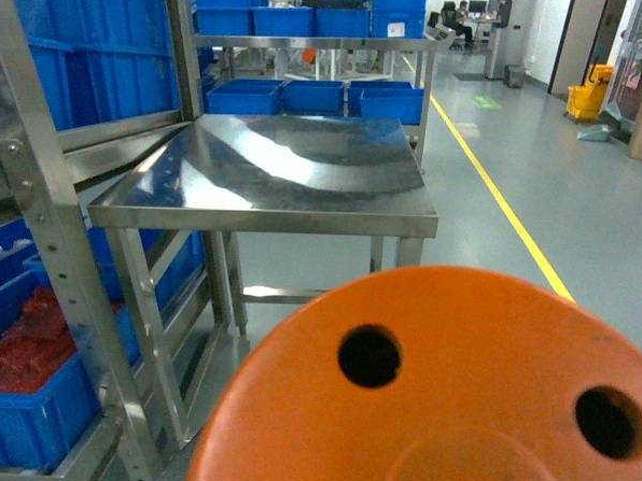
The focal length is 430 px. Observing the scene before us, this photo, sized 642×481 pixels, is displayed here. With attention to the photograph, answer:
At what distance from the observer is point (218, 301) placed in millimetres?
1498

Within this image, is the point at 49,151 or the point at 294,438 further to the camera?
the point at 49,151

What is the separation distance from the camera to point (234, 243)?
55.50 inches

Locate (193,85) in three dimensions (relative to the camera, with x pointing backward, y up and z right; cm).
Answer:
(-115.3, 40.9, -33.6)

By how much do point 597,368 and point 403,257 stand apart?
634 millimetres

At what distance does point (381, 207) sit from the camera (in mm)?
688

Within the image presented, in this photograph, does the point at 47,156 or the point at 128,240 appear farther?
the point at 128,240

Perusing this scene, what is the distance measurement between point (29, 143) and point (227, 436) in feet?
2.046

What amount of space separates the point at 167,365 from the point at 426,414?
2.979ft

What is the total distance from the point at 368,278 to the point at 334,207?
596mm

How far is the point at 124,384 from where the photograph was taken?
0.811 meters

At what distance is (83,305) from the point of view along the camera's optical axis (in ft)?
2.256

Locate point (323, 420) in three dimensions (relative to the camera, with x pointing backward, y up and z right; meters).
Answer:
(-0.070, -0.030, 0.000)

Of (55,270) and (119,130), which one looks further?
(119,130)

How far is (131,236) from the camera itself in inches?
28.30

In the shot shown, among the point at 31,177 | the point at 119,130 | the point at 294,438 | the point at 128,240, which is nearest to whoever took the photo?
the point at 294,438

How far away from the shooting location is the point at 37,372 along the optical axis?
34.56 inches

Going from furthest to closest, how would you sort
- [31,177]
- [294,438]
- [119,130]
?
[119,130]
[31,177]
[294,438]

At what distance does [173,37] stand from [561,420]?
4.015 feet

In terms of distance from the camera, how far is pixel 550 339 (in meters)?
0.076

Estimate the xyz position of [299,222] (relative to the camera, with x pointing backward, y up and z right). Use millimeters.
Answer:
(-678, 28, -33)

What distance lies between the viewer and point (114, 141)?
2.692 feet

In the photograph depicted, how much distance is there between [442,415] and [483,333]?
0.057ft
